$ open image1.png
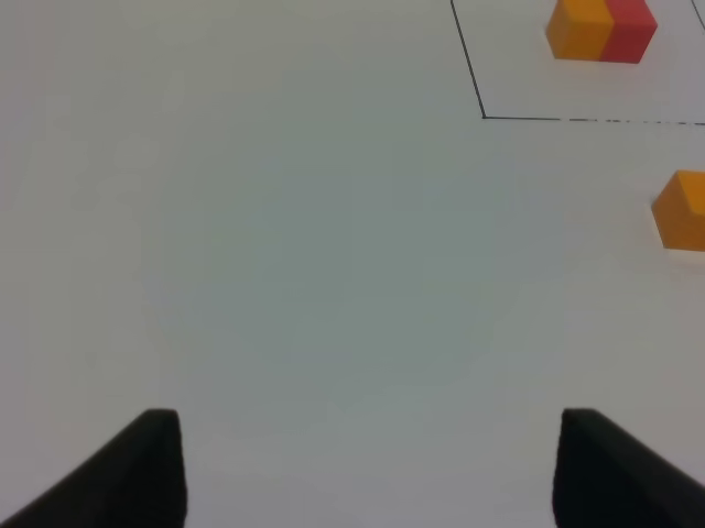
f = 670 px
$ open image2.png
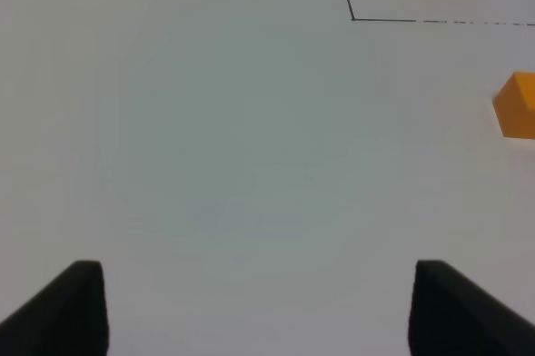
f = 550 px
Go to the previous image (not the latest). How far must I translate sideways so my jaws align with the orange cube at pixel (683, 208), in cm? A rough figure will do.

right 22 cm

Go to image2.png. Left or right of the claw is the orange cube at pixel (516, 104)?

right

